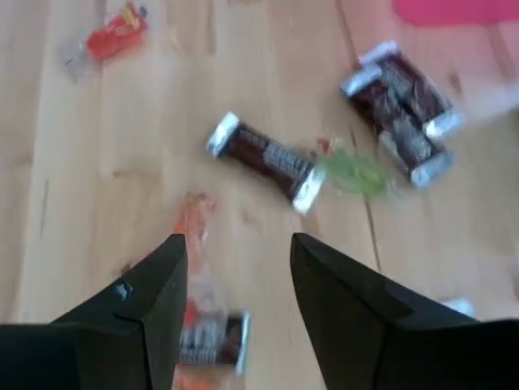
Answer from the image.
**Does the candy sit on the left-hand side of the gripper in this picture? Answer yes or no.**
No

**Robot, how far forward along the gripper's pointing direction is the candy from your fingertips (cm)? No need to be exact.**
Around 13cm to go.

